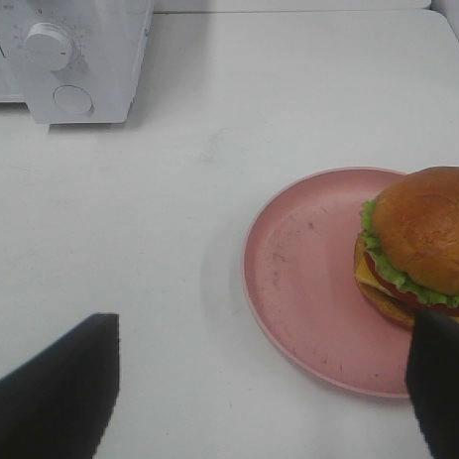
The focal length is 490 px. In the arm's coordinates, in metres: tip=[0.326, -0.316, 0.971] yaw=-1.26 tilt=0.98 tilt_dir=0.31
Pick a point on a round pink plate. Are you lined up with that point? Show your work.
Round pink plate: pixel (305, 287)
Going straight down, the gripper lands: below the image
Gap right in the image ≈ 0.039 m
Gap up in the image ≈ 0.137 m
Image right, in the arm's axes = (cos(yaw), sin(yaw)) = (cos(-1.26), sin(-1.26)) = (0.306, -0.952)
Image up, in the arm's axes = (-sin(yaw), cos(yaw)) = (0.952, 0.306)
Move = gap right × image right + gap up × image up = 0.039 × (0.306, -0.952) + 0.137 × (0.952, 0.306) = (0.142, 0.005) m
Target = tip + move = (0.326, -0.316) + (0.142, 0.005) = (0.468, -0.311) m
Length of the move = √(0.142² + 0.005²) = 0.142 m
Lined up (within 0.02 m)? 0.142 ≥ 0.02, so no
